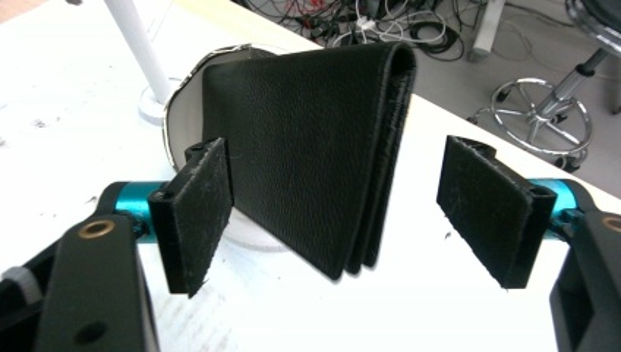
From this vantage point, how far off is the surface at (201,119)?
It's about 25.6 cm away.
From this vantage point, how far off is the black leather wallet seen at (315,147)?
It's about 15.3 cm away.
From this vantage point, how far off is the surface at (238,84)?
It's about 20.6 cm away.
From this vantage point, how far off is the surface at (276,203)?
It's about 17.8 cm away.
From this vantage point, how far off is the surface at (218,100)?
It's about 22.9 cm away.
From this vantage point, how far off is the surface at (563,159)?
It's about 110.1 cm away.
